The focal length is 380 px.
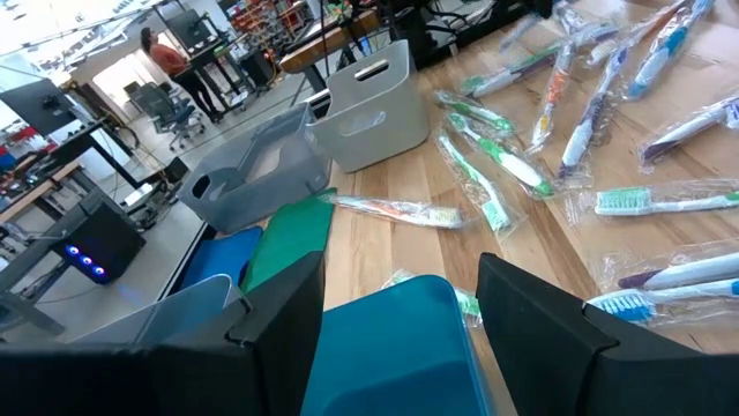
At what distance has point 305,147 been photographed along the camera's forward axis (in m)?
0.48

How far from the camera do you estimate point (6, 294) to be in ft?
8.96

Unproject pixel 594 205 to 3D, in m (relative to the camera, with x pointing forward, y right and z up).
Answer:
(0.270, 0.161, 0.005)

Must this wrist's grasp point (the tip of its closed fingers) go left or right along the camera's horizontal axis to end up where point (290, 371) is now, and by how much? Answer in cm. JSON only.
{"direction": "left", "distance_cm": 2.8}

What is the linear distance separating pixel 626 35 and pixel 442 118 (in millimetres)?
223

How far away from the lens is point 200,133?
4938 millimetres

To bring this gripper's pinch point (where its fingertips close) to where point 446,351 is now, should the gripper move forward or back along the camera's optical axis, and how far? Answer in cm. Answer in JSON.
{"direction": "forward", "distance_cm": 11.4}

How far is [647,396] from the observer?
5.0 centimetres

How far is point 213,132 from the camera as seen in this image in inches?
195.83

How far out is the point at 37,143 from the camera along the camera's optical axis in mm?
3349

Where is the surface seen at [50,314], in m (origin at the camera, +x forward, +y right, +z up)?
(3.074, -2.681, -0.860)

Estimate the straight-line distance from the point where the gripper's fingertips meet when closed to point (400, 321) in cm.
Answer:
10.8

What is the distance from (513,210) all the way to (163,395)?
30.1 centimetres

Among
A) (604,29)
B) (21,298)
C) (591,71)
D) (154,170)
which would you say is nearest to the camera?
(591,71)

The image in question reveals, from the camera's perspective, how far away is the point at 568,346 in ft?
0.22

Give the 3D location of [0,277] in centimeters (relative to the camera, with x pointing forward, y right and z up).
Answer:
(264.6, -265.6, -47.4)

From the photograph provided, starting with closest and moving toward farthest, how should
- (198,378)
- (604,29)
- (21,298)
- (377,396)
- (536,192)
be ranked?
1. (198,378)
2. (377,396)
3. (536,192)
4. (604,29)
5. (21,298)

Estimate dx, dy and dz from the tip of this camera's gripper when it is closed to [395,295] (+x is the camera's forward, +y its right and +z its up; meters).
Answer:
(0.086, 0.002, -0.025)

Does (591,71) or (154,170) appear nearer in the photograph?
(591,71)

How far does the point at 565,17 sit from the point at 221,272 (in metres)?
0.59

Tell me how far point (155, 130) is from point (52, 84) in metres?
1.18

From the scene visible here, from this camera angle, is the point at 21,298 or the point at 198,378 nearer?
the point at 198,378

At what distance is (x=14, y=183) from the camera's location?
3.20m

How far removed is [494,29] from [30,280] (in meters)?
3.97

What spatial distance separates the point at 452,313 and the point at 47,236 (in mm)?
3784

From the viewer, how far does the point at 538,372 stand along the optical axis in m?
0.07

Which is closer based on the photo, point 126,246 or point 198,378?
point 198,378
